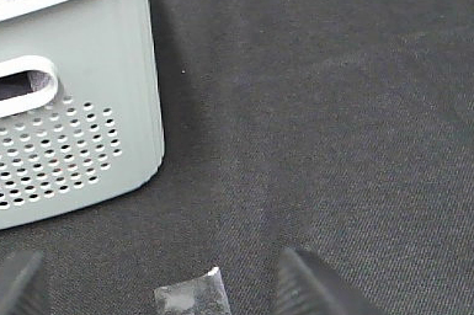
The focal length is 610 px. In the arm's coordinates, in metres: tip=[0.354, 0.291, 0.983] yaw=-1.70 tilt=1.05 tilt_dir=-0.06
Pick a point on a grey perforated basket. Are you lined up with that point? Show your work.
Grey perforated basket: pixel (15, 163)
Where the gripper would land if lowered vertically: below the picture
Offset right in the picture ≈ -0.106 m
Offset up in the picture ≈ 0.172 m
Picture right, in the arm's axes = (cos(yaw), sin(yaw)) = (cos(-1.70), sin(-1.70)) = (-0.129, -0.992)
Picture up, in the arm's axes = (-sin(yaw), cos(yaw)) = (0.992, -0.129)
Move = offset right × picture right + offset up × picture up = -0.106 × (-0.129, -0.992) + 0.172 × (0.992, -0.129) = (0.184, 0.083) m
Goal = tip + move = (0.354, 0.291) + (0.184, 0.083) = (0.538, 0.374) m
Distance to move = √(0.184² + 0.083²) = 0.202 m
Lined up (within 0.02 m)? 0.202 ≥ 0.02, so no
